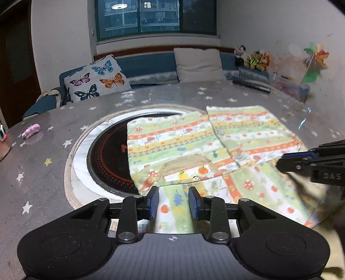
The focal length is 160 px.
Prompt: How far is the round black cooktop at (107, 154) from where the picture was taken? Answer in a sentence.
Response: That's 25.3 cm.

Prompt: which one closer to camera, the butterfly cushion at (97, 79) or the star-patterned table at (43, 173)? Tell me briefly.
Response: Closer: the star-patterned table

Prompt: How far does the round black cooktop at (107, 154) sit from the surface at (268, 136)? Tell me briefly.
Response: Straight line: 29.7 cm.

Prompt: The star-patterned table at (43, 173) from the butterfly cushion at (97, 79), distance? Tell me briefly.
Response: ~143.7 cm

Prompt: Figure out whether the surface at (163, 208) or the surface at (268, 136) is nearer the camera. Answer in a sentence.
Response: The surface at (163, 208) is closer.

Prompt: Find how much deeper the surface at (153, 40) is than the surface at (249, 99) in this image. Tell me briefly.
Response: Roughly 157.0 cm.

